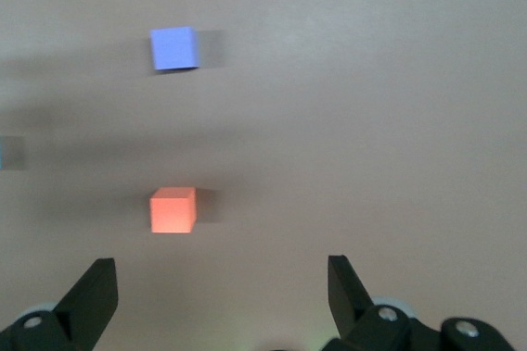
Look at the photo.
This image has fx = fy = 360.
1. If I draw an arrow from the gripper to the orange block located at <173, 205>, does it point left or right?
left
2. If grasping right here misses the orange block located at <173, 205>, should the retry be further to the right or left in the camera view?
left
